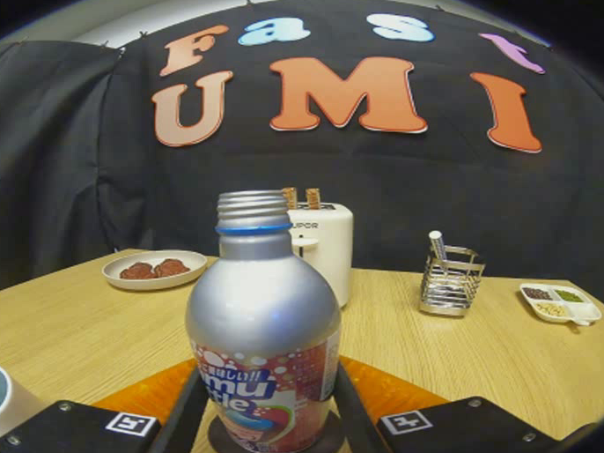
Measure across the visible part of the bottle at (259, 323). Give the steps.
True size ≈ 6.0 cm
Endpoints: (187, 323), (339, 323)
Size in pixels = 339 - 187 = 152 px
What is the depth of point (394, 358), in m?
0.28
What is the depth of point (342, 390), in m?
0.12
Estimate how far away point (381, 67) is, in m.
0.51
